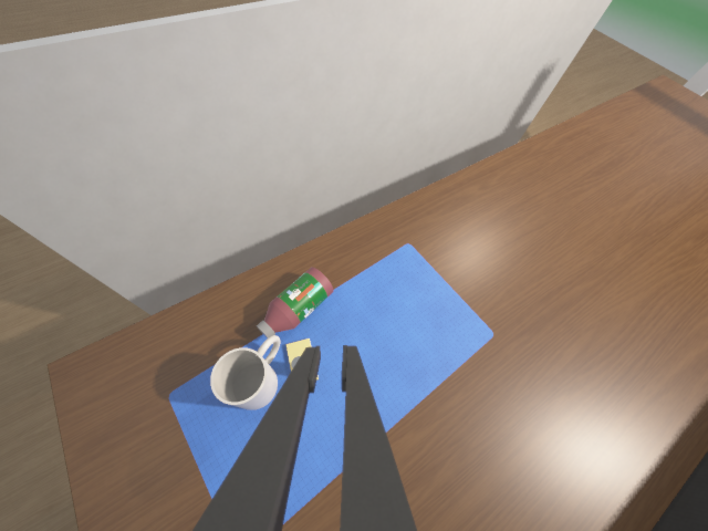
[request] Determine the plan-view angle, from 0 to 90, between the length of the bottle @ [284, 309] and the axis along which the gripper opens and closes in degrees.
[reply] 46
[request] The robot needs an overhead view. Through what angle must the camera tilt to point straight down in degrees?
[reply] 29
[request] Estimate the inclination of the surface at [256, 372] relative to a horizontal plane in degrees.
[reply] 0
